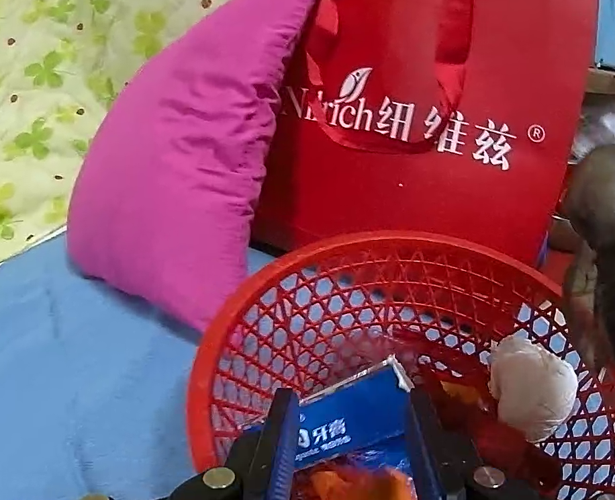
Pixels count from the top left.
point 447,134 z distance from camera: 12.8 inches
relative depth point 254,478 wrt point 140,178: -11.7 inches
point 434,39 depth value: 11.8 inches
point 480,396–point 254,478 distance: 9.0 inches
